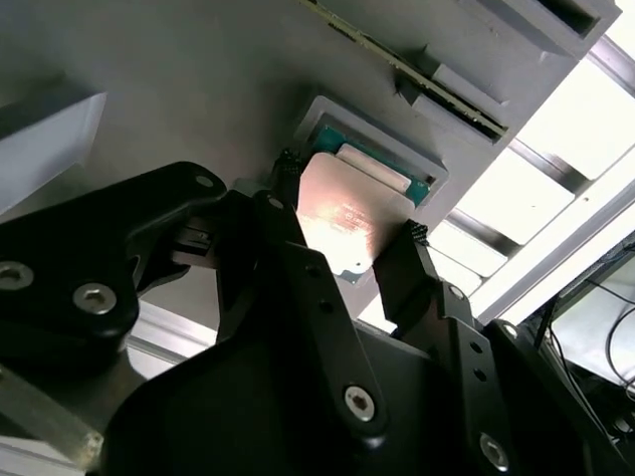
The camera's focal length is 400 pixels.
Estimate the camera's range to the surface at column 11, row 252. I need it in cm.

About 6.3 cm.

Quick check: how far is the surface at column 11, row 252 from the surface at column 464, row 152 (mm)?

They're about 145 mm apart.

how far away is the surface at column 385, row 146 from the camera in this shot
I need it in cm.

The depth is 14.3 cm.

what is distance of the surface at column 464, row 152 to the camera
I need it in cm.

That's 15.5 cm.

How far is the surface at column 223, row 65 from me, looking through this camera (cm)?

It's about 14.0 cm away.

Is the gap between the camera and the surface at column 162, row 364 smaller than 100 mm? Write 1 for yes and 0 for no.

0

